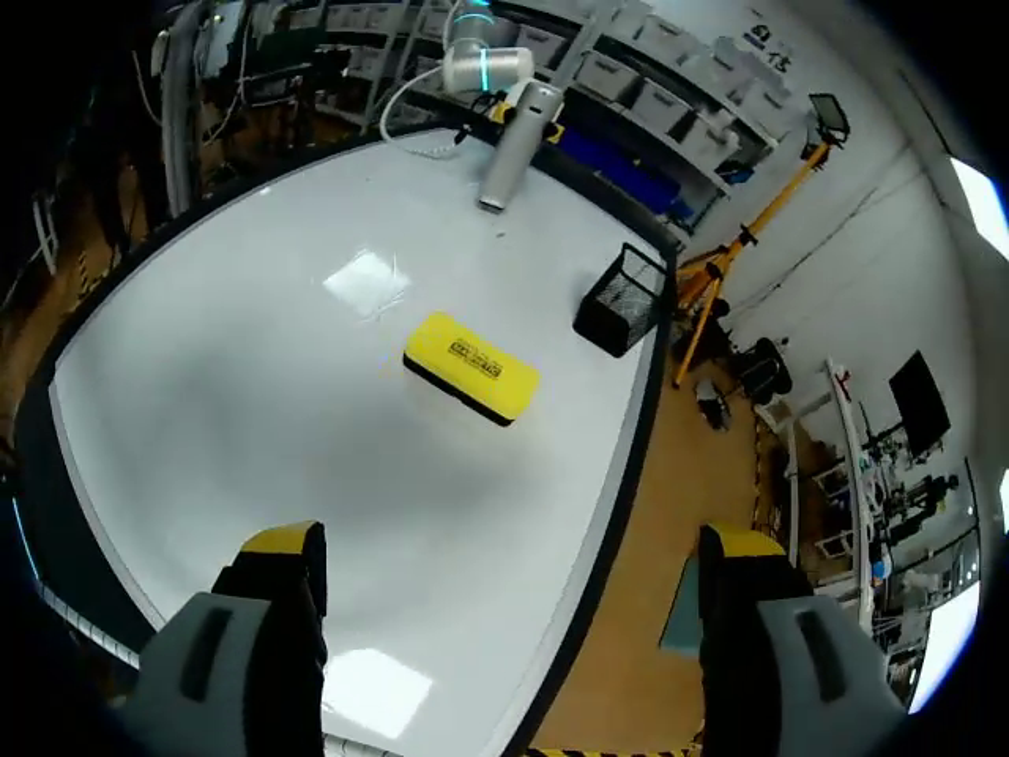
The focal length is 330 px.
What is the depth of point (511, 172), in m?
0.37
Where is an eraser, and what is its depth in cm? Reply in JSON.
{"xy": [470, 368], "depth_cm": 26.1}
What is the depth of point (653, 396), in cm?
37.8
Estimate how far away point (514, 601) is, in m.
0.21
